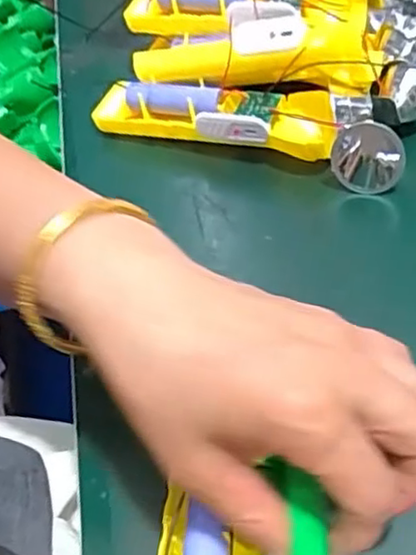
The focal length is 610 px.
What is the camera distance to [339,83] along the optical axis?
0.404m

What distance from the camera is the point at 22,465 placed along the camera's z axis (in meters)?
0.363

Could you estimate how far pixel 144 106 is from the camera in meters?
0.442

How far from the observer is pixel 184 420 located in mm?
194

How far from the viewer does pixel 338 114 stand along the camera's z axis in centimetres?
40.0

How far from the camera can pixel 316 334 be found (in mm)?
200

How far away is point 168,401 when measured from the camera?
19.5cm

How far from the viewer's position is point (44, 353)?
1161 millimetres

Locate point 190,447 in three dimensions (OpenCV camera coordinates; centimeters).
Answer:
(-0.5, 5.6, 19.7)

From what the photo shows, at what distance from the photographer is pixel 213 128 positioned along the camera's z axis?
41.8 centimetres

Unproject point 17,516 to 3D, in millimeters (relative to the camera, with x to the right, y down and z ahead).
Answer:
(-101, 132, 344)
